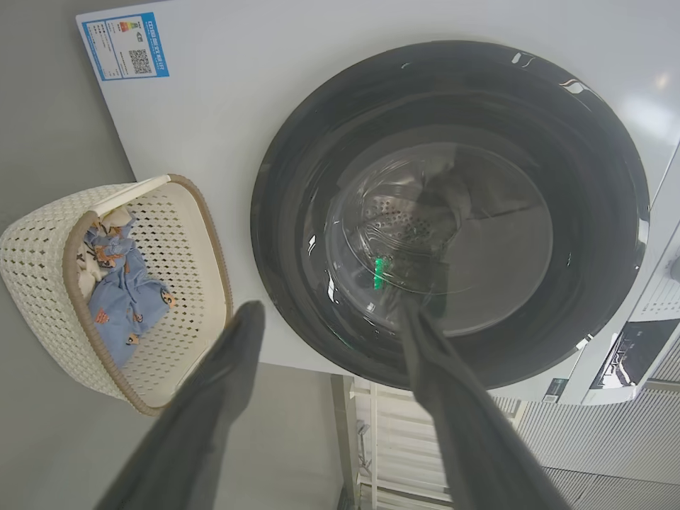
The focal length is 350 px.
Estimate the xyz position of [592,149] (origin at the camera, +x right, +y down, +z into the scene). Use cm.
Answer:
(24.3, -10.1, 33.0)

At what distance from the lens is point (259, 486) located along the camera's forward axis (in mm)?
1041

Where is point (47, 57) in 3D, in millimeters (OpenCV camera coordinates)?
(-345, -234, 391)

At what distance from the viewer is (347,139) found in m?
0.392

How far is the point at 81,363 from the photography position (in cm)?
38.9

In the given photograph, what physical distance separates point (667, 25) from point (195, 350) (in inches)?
26.13

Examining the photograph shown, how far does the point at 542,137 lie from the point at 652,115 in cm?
10.4

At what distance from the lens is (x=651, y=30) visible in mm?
288

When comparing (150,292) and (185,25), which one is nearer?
(185,25)

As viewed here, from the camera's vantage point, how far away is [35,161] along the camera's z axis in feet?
1.285

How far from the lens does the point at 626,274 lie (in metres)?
0.385

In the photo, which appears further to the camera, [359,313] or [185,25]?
[359,313]

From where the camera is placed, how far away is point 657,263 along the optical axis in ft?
1.340

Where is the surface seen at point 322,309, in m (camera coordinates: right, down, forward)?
(-0.026, 0.080, 0.525)

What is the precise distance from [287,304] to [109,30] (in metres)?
0.409

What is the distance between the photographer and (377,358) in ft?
1.788

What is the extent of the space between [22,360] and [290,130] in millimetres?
404

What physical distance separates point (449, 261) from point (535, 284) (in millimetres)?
114

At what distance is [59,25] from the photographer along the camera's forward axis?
399 millimetres

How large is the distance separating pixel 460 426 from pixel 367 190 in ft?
1.386
